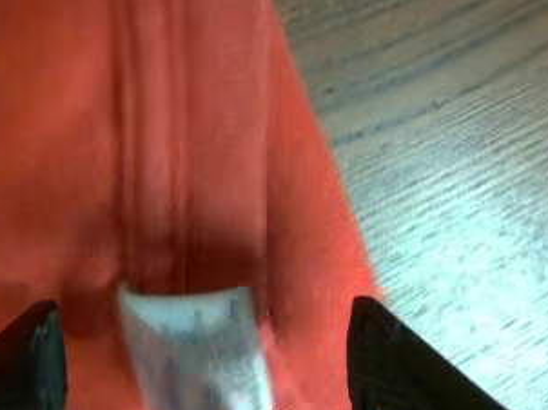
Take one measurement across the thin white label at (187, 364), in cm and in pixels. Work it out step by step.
Actual size ≈ 3.0 cm
Opposite edges: (137, 375), (262, 350)
Size in the image = sqrt((262 - 137)^2 + (375 - 350)^2) = 127 px
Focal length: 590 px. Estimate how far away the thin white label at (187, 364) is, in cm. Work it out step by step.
Distance from the camera = focal length * actual size / size in the image = 590 * 3.0 / 127 = 13.9 cm
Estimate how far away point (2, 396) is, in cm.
6.8
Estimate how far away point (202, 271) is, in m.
0.142
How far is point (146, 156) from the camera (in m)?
0.138
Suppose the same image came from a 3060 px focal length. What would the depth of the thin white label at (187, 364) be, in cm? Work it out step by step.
Distance from the camera = focal length * actual size / size in the image = 3060 * 3.0 / 127 = 72.3 cm
